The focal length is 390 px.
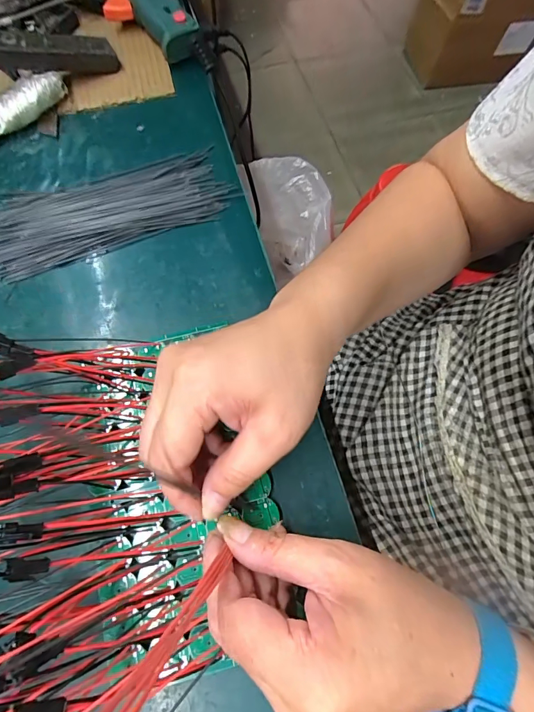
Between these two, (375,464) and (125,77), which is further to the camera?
(125,77)

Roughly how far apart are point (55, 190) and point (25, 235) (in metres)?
0.05

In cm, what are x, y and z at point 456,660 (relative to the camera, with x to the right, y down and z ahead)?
(7.4, 12.1, 15.0)

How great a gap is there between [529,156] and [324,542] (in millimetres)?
248

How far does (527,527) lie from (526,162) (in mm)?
228

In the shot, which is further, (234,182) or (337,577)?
(234,182)

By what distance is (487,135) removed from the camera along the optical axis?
26.5 centimetres

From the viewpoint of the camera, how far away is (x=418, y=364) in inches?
14.49

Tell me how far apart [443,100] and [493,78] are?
0.36 meters

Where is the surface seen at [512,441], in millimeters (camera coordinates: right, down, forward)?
(166, 60, 272)

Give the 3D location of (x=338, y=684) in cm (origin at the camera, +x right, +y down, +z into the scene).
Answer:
(2.4, 11.2, 12.6)

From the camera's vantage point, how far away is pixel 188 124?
366mm

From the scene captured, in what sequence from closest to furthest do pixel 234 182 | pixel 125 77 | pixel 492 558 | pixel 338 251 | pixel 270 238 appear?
pixel 338 251 → pixel 492 558 → pixel 234 182 → pixel 125 77 → pixel 270 238

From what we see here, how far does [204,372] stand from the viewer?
6.63 inches

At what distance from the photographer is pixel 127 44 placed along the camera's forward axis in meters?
0.41

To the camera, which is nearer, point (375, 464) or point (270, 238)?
point (375, 464)

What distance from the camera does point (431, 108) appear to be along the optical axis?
4.806 ft

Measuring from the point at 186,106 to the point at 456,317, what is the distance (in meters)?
0.32

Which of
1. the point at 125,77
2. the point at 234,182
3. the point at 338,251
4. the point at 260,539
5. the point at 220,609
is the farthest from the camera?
the point at 125,77

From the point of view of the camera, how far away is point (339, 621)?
14.4 centimetres

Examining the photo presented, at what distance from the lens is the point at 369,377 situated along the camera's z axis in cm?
36.3

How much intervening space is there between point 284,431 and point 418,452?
0.20m

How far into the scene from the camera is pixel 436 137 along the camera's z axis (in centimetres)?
145.9
